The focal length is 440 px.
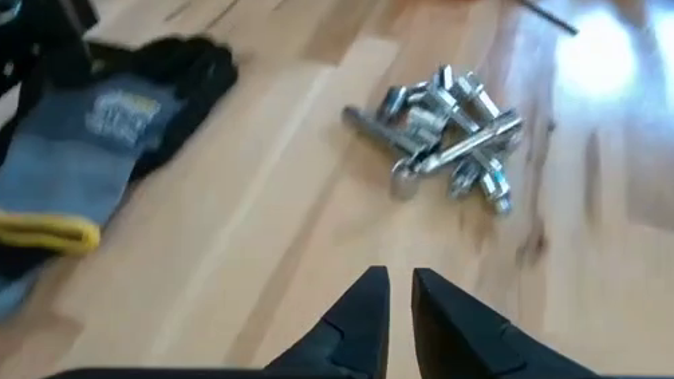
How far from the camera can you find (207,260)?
0.24 m

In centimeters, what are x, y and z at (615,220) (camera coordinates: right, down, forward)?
(16.9, 1.9, 25.7)

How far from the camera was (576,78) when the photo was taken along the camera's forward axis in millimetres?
347

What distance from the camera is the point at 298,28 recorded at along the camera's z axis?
397 millimetres

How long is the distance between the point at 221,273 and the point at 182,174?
3.21 inches

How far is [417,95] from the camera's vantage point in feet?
1.02

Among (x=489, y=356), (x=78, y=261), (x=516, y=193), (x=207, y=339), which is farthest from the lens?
(x=516, y=193)

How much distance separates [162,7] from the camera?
1.388 ft

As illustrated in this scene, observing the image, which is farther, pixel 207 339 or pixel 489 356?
pixel 207 339

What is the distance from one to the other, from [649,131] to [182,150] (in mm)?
329

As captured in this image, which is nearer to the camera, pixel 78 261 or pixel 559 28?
pixel 78 261

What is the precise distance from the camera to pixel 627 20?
40.2 cm

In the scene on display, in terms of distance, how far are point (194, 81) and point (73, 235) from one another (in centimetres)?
13.9

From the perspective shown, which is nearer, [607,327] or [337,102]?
[607,327]

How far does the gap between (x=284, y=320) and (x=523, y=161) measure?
188 millimetres

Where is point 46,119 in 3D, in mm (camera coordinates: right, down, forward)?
(-182, -43, 276)

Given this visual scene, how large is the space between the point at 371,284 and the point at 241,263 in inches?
6.35

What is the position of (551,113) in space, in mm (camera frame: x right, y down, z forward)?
(159, -56, 320)

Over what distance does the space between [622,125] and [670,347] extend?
16.9 centimetres

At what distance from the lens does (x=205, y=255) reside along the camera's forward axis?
0.805ft

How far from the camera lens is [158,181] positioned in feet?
0.92

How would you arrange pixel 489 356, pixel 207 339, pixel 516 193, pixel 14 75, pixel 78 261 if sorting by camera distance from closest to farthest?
pixel 489 356 → pixel 207 339 → pixel 78 261 → pixel 516 193 → pixel 14 75

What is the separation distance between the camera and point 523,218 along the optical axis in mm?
259
